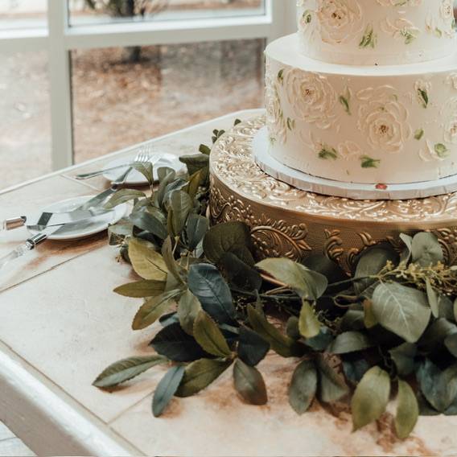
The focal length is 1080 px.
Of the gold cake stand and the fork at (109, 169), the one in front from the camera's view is the gold cake stand.
